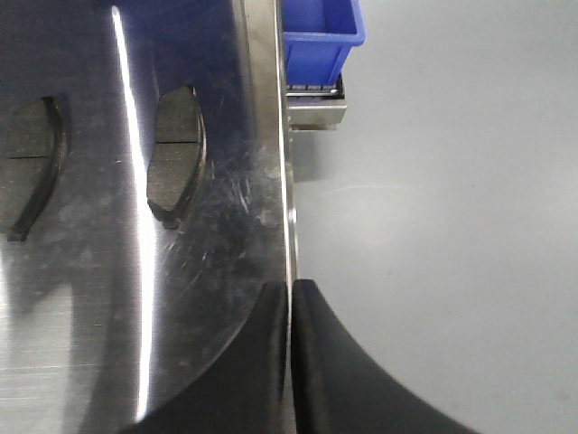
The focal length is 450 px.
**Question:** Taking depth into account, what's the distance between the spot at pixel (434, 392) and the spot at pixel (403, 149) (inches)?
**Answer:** 23.2 inches

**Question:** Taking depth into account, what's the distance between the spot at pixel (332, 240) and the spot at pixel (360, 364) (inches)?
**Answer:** 39.0 inches

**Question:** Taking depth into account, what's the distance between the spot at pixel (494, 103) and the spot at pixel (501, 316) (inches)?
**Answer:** 23.3 inches

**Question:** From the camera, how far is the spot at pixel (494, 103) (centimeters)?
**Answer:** 125.4 centimeters

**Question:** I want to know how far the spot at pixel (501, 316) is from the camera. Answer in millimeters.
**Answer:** 1015 millimeters

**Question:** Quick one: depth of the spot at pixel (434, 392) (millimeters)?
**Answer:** 885 millimeters

